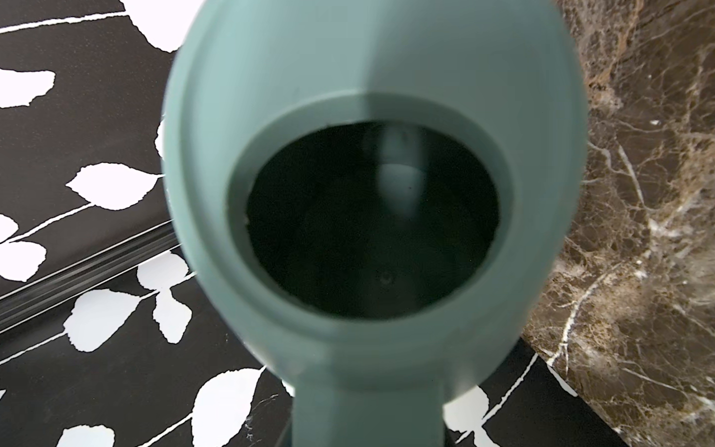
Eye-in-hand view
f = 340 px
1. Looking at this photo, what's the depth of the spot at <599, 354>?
About 324 millimetres
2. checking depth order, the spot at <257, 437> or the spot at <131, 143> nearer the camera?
The spot at <257, 437>
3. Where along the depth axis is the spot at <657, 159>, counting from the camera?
About 219 millimetres
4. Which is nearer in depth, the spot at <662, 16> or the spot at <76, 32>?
The spot at <662, 16>
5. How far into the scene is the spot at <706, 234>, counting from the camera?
About 212 millimetres
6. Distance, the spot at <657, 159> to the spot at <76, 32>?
About 574 millimetres
